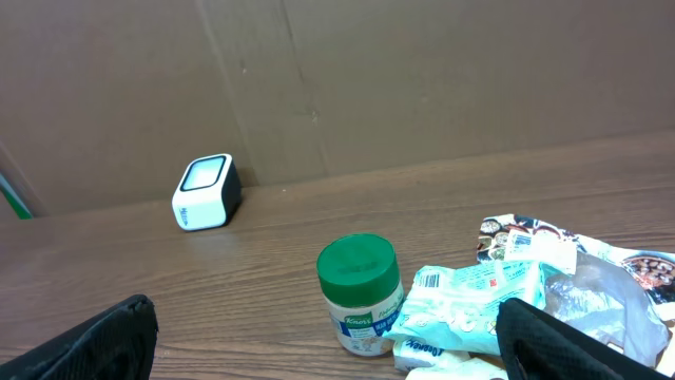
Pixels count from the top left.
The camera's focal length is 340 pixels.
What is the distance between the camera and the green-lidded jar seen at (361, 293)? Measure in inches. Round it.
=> The green-lidded jar seen at (361, 293) sits about 10 in away.
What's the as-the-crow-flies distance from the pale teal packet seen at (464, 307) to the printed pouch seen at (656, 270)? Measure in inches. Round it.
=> I'd say 6 in.
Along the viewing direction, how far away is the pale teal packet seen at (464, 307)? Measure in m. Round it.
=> About 0.24 m.
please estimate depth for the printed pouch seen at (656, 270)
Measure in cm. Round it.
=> It's about 26 cm away.
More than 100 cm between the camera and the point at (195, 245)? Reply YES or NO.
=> NO
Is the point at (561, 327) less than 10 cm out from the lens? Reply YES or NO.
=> YES
